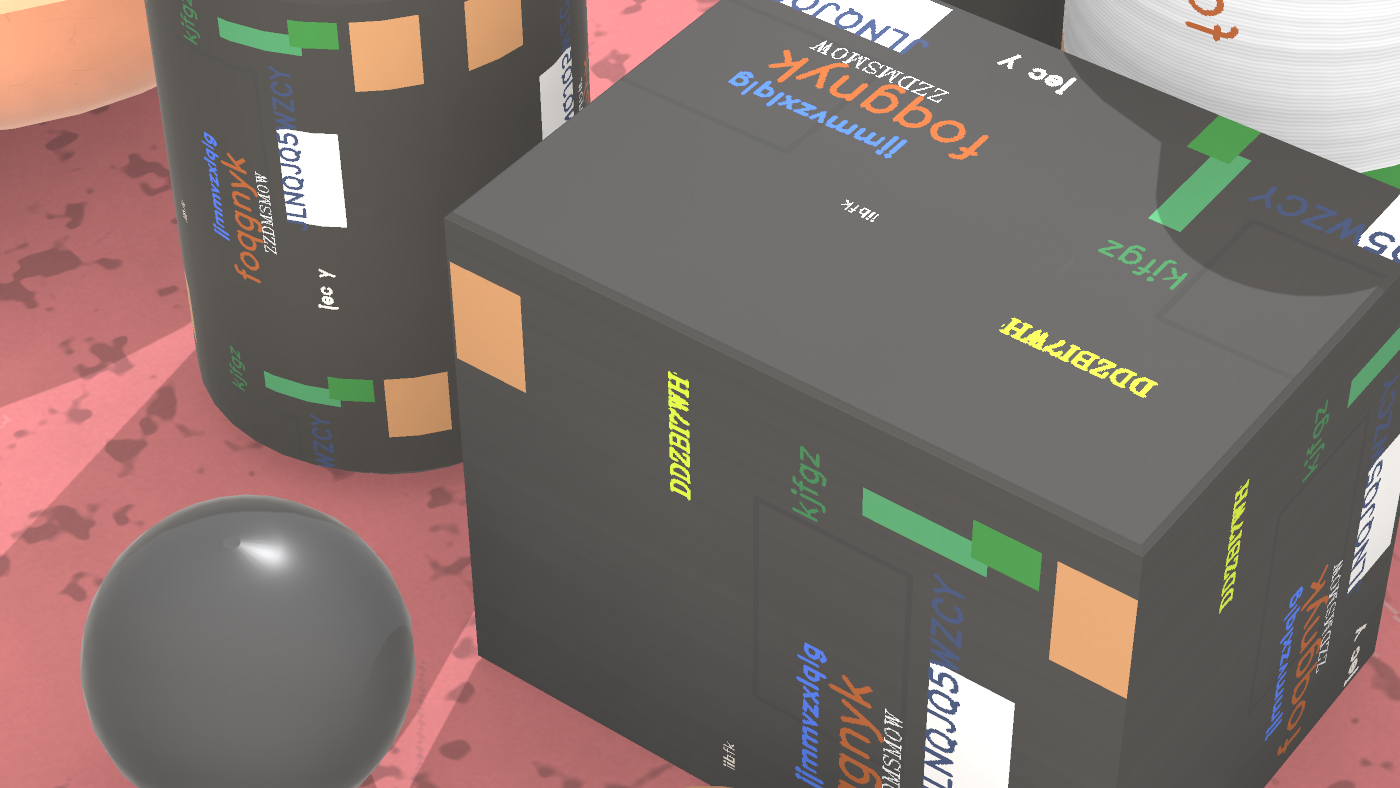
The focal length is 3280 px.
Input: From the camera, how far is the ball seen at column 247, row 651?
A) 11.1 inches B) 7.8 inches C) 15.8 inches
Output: C)
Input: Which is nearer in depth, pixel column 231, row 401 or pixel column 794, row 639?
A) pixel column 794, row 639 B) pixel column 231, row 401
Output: A)
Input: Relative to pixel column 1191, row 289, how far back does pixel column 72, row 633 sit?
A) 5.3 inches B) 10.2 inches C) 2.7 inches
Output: C)
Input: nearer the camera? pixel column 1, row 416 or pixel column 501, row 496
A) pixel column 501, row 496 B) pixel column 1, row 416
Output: A)
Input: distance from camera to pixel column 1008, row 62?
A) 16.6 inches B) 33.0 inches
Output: A)
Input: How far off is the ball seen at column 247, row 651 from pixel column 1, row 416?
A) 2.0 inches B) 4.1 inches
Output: B)
